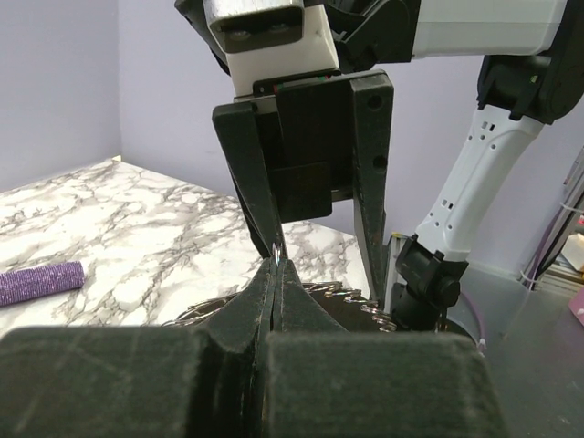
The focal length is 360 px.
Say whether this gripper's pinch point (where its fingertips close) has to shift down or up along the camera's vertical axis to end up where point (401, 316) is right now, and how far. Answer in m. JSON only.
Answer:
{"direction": "down", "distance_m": 0.122}

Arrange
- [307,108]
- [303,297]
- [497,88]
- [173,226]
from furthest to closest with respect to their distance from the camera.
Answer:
[173,226], [497,88], [307,108], [303,297]

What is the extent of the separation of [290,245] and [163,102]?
48.6 cm

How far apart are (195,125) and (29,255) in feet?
1.527

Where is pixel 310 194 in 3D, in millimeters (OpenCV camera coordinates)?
(11, -19, 234)

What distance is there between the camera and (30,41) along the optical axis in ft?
2.119

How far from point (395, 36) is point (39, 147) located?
765mm

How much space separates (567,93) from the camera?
36.7cm

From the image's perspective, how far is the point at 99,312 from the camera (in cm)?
46.6

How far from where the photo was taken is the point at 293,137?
0.204 meters

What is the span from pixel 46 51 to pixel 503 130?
0.796 meters

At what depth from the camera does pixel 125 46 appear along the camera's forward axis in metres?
0.836

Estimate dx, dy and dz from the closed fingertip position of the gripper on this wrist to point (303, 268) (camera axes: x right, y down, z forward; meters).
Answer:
(0.023, 0.064, 0.502)

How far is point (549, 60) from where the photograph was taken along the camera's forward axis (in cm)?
35.0

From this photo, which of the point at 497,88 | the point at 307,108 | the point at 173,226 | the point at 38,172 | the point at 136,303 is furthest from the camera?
the point at 38,172

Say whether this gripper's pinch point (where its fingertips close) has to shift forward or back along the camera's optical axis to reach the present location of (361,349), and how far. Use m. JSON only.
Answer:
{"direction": "back", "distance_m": 0.116}

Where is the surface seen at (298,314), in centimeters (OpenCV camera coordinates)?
(0.1, 2.3, 8.9)

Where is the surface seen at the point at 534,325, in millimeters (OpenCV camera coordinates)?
(428, 182, 631)

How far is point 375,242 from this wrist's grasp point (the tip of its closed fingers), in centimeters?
7.2

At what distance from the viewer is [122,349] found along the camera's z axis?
1.30 inches

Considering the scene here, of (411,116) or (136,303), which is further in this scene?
(411,116)

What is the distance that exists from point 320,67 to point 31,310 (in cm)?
47.1

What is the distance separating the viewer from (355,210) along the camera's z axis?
222 mm

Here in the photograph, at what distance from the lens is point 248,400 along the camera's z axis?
0.188 ft

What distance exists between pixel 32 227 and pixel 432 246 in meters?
0.639

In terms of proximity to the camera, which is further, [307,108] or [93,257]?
[93,257]

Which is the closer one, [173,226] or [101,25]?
[173,226]
